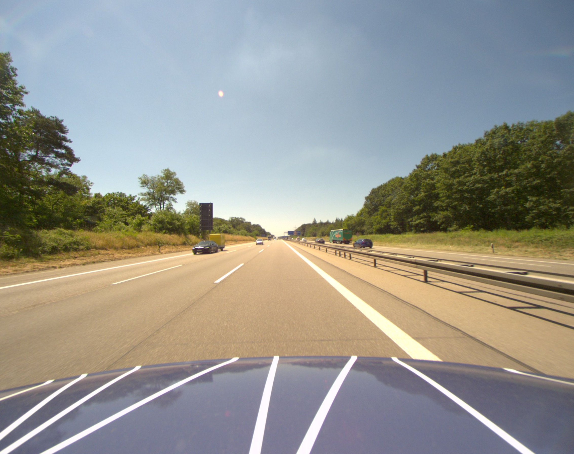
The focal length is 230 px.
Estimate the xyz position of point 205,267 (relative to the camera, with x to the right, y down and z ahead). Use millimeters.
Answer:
(-4805, 2412, 13149)

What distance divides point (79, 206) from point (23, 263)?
19.0 m

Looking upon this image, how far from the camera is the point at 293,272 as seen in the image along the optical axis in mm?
10552

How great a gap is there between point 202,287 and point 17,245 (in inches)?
597

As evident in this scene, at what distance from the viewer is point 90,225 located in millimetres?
28883

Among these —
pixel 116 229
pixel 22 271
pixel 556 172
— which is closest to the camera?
pixel 22 271

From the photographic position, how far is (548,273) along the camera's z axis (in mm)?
11150

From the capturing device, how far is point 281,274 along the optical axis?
10.1 meters

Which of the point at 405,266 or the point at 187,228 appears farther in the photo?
the point at 187,228

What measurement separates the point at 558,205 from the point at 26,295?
2035 inches

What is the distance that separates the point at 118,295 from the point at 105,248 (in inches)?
666

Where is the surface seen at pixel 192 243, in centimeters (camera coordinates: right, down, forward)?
(-1683, 299, 3956)

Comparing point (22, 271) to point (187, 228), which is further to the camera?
point (187, 228)

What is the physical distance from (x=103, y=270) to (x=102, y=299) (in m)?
8.87

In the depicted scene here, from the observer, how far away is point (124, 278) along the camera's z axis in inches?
394

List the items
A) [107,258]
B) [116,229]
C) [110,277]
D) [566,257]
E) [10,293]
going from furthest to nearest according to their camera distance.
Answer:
[116,229] → [566,257] → [107,258] → [110,277] → [10,293]

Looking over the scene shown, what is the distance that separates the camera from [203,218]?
50.1m

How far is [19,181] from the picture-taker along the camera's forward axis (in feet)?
63.8

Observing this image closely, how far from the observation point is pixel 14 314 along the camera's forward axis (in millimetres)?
5055

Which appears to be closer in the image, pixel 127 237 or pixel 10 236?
pixel 10 236

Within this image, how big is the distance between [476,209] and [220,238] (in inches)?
2303

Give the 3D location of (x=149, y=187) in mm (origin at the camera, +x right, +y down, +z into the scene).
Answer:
(-31614, -8731, 51679)

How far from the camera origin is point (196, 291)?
723 centimetres
